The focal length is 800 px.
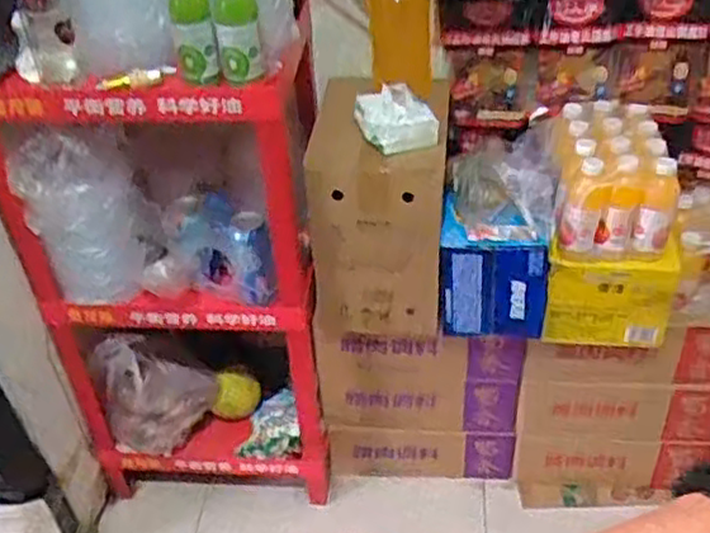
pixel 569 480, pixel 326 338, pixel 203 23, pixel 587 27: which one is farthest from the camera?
pixel 569 480

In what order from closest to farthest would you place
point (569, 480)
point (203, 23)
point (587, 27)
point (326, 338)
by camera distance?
point (203, 23) < point (587, 27) < point (326, 338) < point (569, 480)

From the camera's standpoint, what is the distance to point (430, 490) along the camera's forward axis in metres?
1.594

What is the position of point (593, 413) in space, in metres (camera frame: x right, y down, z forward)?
(0.433, 0.265, 1.447)

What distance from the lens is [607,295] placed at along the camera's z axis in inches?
48.85

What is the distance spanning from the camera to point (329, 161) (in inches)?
45.92

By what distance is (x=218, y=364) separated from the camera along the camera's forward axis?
60.18 inches

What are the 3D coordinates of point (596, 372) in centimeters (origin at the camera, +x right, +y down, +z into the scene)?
(41.7, 18.3, 138.0)

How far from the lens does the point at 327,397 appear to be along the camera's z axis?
4.843ft

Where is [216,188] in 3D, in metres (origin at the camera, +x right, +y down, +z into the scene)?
(-0.242, -0.136, 1.402)

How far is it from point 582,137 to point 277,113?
1.474ft

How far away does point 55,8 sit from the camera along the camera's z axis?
3.501 ft

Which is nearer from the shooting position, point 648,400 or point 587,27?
point 587,27

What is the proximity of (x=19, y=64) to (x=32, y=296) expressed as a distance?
1.215ft

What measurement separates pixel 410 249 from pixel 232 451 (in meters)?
0.568

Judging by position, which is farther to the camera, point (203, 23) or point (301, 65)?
point (301, 65)

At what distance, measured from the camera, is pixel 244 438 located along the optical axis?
155.4 cm

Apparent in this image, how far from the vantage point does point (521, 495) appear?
1576 mm

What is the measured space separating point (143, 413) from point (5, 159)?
0.553m

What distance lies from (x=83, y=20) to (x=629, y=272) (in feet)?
2.862

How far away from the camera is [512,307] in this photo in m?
1.284

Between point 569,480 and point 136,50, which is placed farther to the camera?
point 569,480

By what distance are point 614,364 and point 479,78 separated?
20.89 inches
